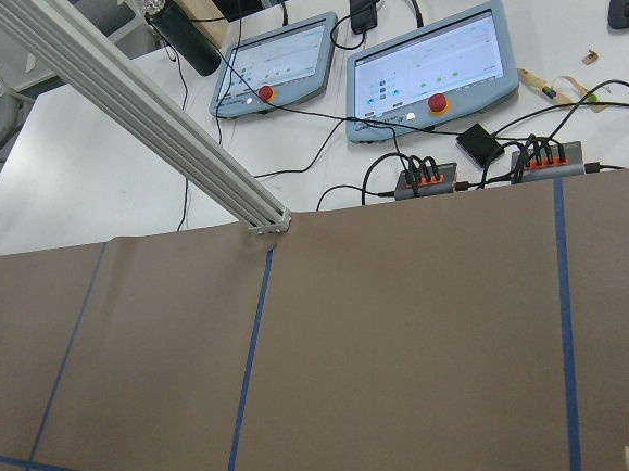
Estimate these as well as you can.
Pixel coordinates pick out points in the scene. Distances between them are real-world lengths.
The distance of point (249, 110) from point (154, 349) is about 0.540 meters.
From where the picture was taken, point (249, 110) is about 1.072 meters away.
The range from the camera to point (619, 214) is 0.537 meters.
